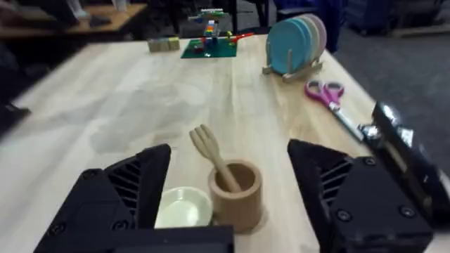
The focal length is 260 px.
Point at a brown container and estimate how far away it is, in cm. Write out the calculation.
Location: (238, 206)
Endpoints: (212, 196), (261, 195)
Span in pixels = sqrt((261 - 212)**2 + (196 - 195)**2) = 49 px
True span ~ 5.1 cm
Distance = focal length * true span / span in pixels = 260 * 5.1 / 49 = 27.1 cm
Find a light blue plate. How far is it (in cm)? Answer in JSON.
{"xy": [299, 21], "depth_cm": 54.4}
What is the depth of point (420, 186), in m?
0.280
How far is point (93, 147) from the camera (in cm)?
43.1
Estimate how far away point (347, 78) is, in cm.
57.2
